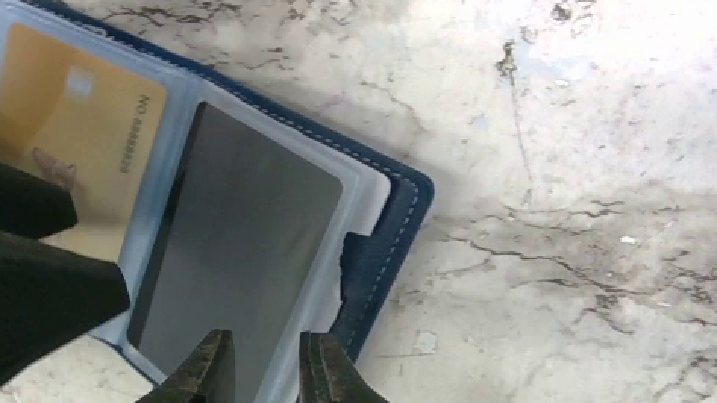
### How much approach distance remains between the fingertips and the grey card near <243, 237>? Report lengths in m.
0.046 m forward.

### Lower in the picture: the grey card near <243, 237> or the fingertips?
The fingertips are lower in the picture.

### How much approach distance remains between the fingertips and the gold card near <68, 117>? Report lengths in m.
0.081 m forward.

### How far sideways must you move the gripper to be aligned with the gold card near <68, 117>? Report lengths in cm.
About 6.2 cm to the left.

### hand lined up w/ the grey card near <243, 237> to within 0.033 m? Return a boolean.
True

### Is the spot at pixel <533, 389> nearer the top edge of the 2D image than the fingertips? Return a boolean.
False.

